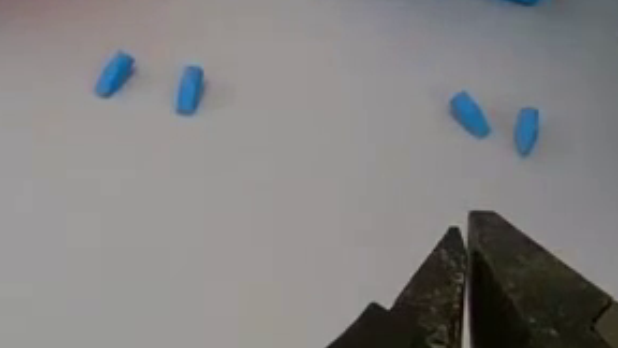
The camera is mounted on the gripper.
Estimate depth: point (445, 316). 7.0 cm.
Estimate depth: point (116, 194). 33.5 cm.
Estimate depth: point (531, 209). 32.5 cm.
